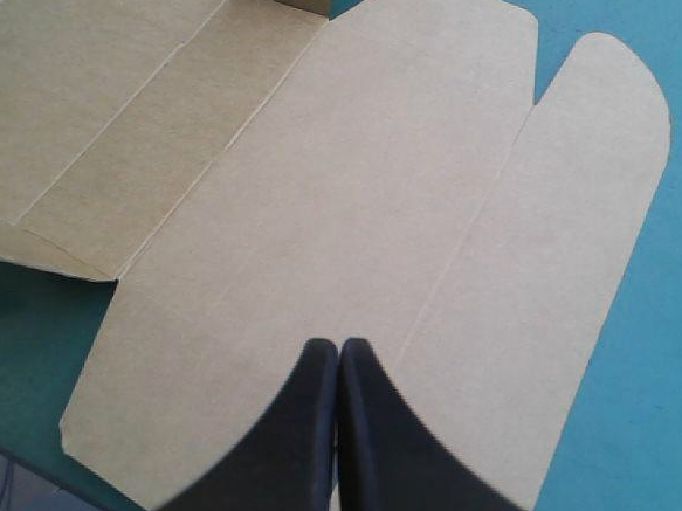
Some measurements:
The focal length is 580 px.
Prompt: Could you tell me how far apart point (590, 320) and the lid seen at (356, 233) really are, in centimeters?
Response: 16.0

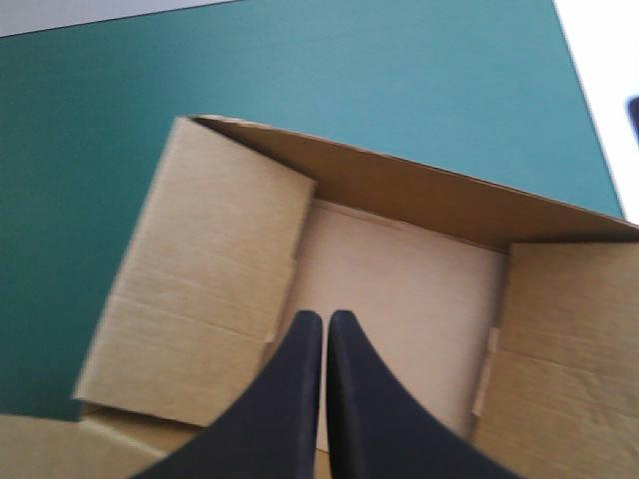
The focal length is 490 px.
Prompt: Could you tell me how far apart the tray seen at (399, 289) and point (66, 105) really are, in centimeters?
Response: 34.3

